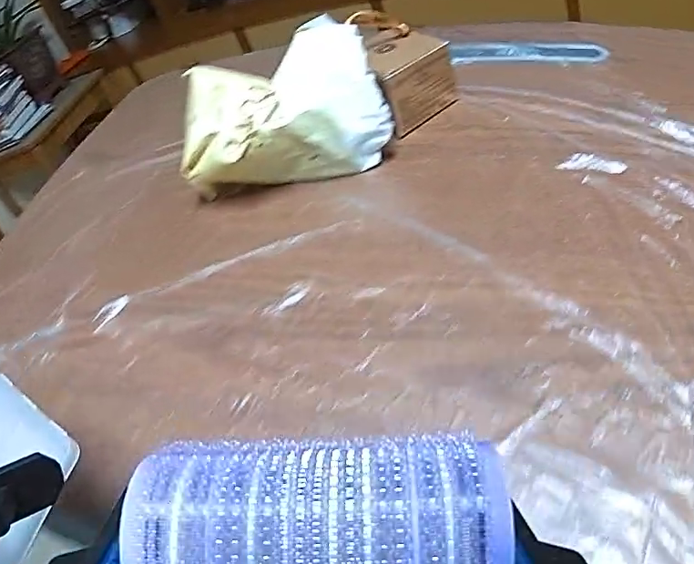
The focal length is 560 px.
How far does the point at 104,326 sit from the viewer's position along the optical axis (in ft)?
1.009

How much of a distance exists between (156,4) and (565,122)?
7.126 ft

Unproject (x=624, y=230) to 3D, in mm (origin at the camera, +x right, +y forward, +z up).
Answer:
(135, 250, 29)

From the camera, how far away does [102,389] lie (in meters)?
0.273

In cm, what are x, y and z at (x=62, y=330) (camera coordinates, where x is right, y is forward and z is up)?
(-17.7, 31.8, -2.6)

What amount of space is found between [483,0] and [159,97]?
1304 mm

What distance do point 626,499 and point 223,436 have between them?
166 millimetres

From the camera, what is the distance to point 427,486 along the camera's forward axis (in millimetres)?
91

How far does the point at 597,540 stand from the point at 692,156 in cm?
22.8

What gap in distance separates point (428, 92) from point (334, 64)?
7.1cm

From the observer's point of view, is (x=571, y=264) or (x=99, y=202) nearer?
(x=571, y=264)

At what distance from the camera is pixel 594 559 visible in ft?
0.515

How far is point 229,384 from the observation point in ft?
0.828

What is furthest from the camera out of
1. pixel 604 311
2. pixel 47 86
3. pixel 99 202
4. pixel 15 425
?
pixel 47 86

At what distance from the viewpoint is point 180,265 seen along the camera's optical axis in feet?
1.065

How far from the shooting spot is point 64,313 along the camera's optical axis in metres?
0.328

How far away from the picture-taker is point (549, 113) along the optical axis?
0.331 meters

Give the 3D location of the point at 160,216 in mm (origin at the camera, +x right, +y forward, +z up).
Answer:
(-127, 371, 48)

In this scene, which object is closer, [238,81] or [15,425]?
[15,425]

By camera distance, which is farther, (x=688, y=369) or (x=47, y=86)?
(x=47, y=86)

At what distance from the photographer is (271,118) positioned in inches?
12.14

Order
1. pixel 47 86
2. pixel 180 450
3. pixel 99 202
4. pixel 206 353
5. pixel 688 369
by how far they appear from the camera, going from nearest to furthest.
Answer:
pixel 180 450 → pixel 688 369 → pixel 206 353 → pixel 99 202 → pixel 47 86

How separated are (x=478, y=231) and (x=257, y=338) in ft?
0.397
